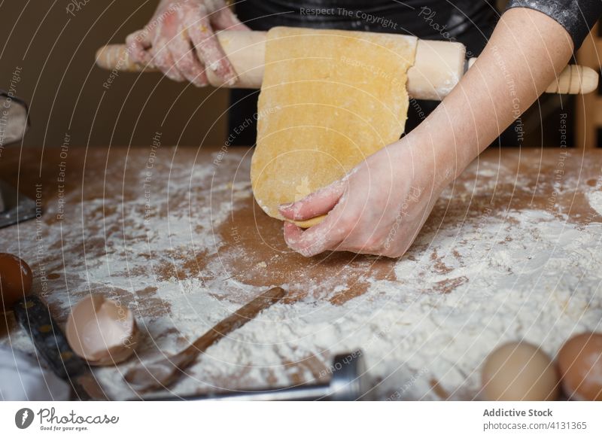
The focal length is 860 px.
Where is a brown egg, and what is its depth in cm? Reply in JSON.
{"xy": [519, 374], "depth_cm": 51.6}
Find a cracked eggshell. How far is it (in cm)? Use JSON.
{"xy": [101, 331], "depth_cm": 54.6}
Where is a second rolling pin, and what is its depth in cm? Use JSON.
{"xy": [420, 76], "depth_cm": 69.1}
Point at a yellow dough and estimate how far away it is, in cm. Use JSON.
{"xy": [326, 108], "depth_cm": 71.0}
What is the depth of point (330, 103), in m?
0.710
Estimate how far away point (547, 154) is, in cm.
82.3
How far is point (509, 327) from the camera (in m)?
0.554
